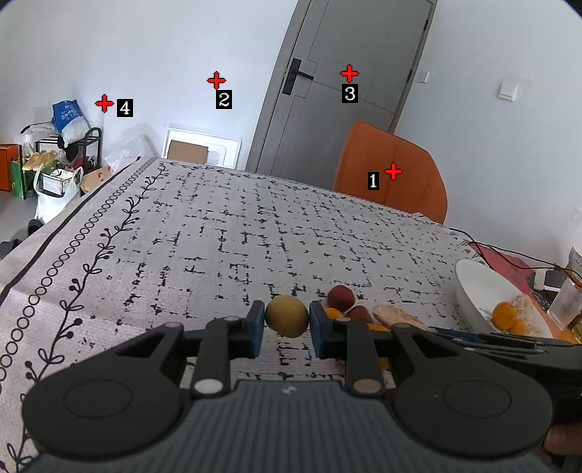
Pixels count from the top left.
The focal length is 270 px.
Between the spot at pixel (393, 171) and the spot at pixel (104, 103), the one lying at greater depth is the spot at pixel (104, 103).
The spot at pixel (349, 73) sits 1.42 meters from the camera.
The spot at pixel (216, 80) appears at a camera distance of 1.35 meters.
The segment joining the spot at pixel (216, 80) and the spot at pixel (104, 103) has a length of 0.76 meters.
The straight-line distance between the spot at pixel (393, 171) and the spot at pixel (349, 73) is 1.02 meters.
